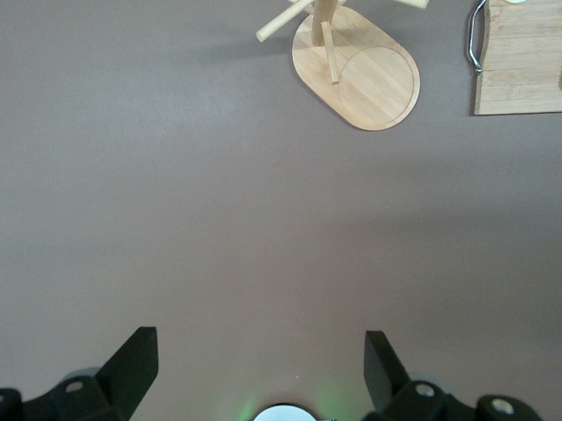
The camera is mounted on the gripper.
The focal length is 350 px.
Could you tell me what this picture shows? A plain grey surface seen from above, with a pale wooden stand with pegs and part of a wooden board with a metal handle at the top, and two black gripper fingers at the bottom.
Which of the rack near [363, 72] or the spot at [261, 352] is the shorter distance from the camera? Answer in a sentence. Checking the rack near [363, 72] against the spot at [261, 352], the one with less depth is the rack near [363, 72].
How far into the scene is the spot at [318, 23], counting from the camera (centimeters)? Answer in a sentence. The estimated depth of the spot at [318, 23] from the camera is 43.0 cm.
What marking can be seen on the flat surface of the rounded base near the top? a circular outline
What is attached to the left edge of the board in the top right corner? a metal handle
Which is nearer to the camera, would you say: the spot at [190, 55] or the spot at [410, 365]? Answer in a sentence. Between the spot at [190, 55] and the spot at [410, 365], the one that comes first in depth is the spot at [190, 55].
